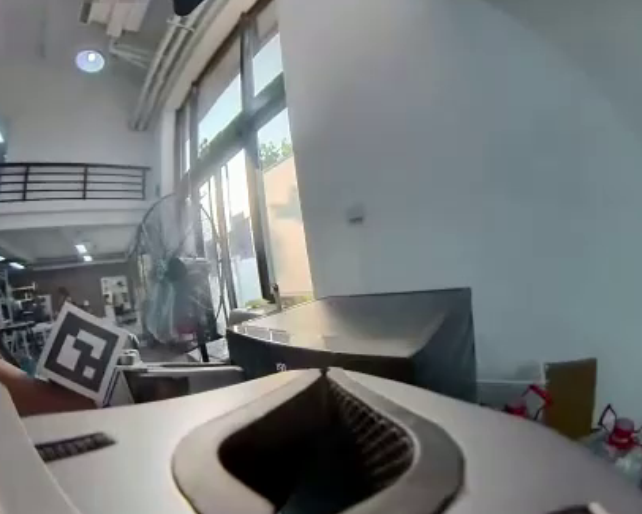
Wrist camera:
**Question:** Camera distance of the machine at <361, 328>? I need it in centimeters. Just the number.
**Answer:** 50.6

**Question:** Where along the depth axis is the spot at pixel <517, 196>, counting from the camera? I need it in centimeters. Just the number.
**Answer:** 72.5

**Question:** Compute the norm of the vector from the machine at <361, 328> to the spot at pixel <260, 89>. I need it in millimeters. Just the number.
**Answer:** 2784

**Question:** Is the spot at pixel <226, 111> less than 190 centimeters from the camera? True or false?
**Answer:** False

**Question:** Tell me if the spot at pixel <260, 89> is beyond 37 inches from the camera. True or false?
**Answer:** True

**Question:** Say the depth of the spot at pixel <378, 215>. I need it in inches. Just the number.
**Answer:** 44.7

